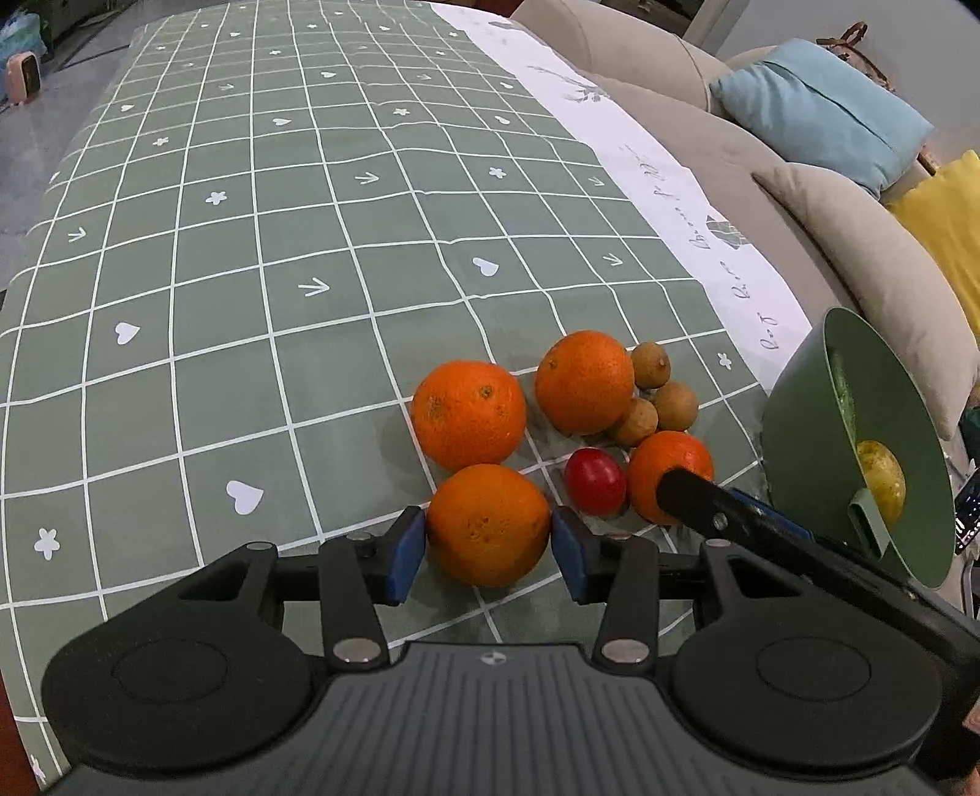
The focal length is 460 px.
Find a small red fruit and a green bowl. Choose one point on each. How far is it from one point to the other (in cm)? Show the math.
Small red fruit: pixel (593, 476), depth ≈ 18.6 cm
Green bowl: pixel (811, 465), depth ≈ 19.1 cm
Gap in the image plane ≈ 12.0 cm
Depth gap = 19.1 - 18.6 = 0.5 cm
Straight-line distance = sqrt(gap in the image plane^2 + depth gap^2) = sqrt(12.0^2 + 0.5^2) = 12.0 cm
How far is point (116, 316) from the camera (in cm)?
16.6
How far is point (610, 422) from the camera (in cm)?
20.0
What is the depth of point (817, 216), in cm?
44.8
